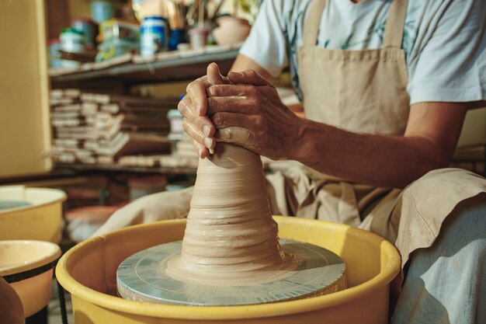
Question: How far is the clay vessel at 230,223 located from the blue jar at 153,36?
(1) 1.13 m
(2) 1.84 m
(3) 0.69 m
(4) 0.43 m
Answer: 1

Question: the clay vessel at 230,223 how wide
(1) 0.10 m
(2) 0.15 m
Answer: 2

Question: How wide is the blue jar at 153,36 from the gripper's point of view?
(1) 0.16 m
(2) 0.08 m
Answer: 2

